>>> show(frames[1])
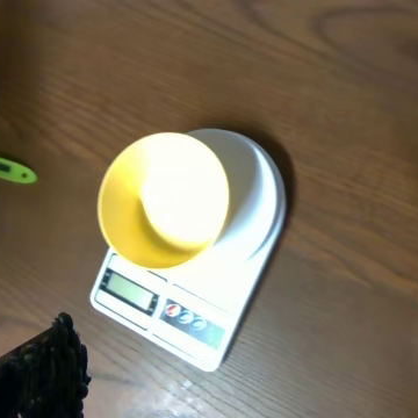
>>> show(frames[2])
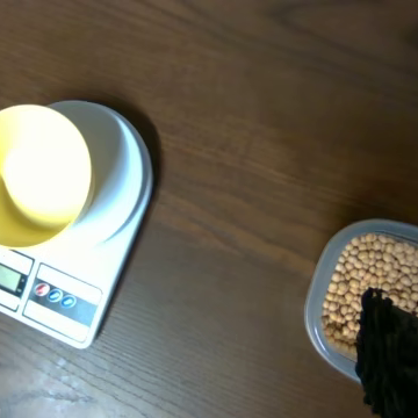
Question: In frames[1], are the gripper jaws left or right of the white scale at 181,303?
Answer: right

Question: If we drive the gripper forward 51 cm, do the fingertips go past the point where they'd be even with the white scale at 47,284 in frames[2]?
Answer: yes

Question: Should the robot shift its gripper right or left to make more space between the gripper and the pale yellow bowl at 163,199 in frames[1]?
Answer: right

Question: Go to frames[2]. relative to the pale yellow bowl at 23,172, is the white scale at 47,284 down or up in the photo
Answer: down

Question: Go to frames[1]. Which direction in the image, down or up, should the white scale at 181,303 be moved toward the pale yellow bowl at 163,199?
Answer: up

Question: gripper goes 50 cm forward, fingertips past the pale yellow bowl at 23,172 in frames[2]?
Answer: yes

